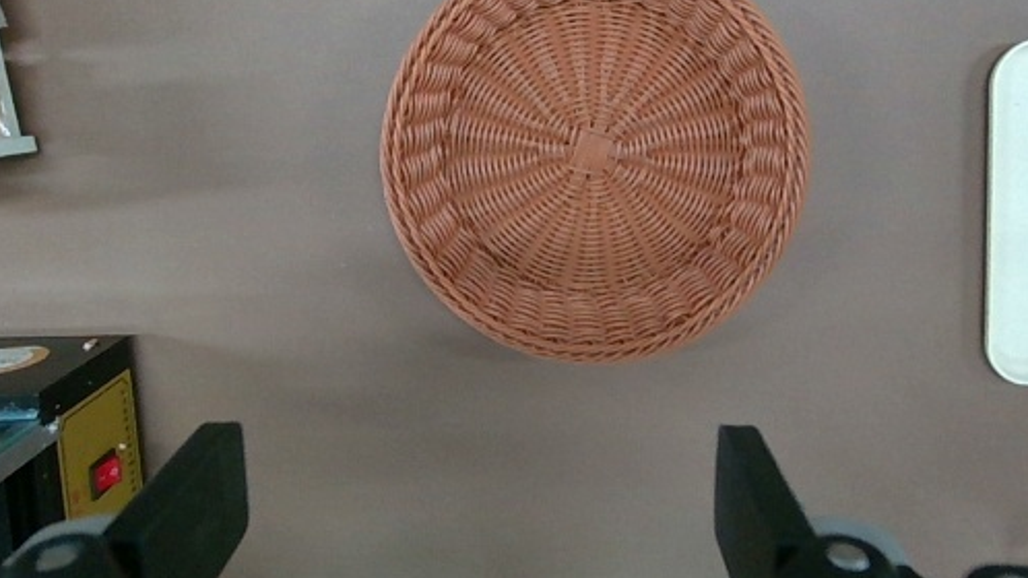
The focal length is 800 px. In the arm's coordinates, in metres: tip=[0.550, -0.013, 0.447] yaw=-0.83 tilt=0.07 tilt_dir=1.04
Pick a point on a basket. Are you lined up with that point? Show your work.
Basket: at (597, 145)
Where the gripper would land: (538, 190)
Offset right in the picture ≈ 0.044 m
Offset up in the picture ≈ 0.033 m
Picture right, in the arm's axes = (cos(yaw), sin(yaw)) = (cos(-0.83), sin(-0.83)) = (0.675, -0.738)
Picture up, in the arm's axes = (-sin(yaw), cos(yaw)) = (0.738, 0.675)
Move = offset right × picture right + offset up × picture up = 0.044 × (0.675, -0.738) + 0.033 × (0.738, 0.675) = (0.054, -0.010) m
New position = tip + move = (0.550, -0.013) + (0.054, -0.010) = (0.604, -0.023) m
Distance to move = √(0.054² + (-0.010)²) = 0.055 m
Lined up (within 0.02 m)? 0.055 ≥ 0.02, so no
